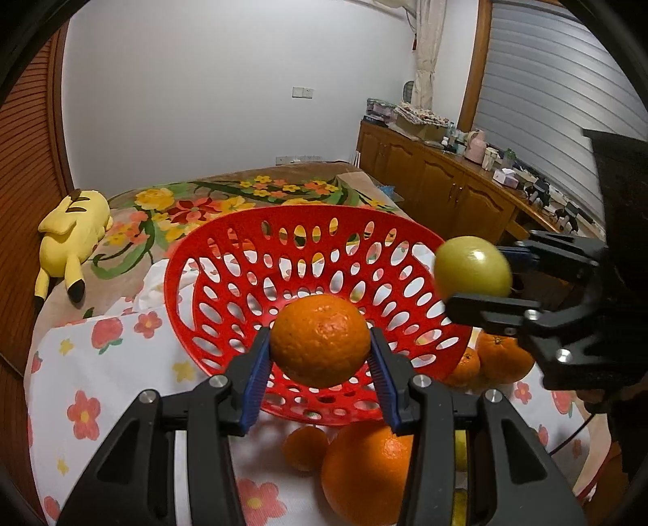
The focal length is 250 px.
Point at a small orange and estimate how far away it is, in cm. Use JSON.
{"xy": [320, 340], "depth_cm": 9.3}
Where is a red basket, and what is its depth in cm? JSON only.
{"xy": [248, 291], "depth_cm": 24.6}
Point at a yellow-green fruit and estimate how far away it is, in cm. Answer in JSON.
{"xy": [469, 265], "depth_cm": 11.8}
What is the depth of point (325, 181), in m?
1.243
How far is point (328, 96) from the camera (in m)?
1.715
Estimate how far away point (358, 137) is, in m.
2.082
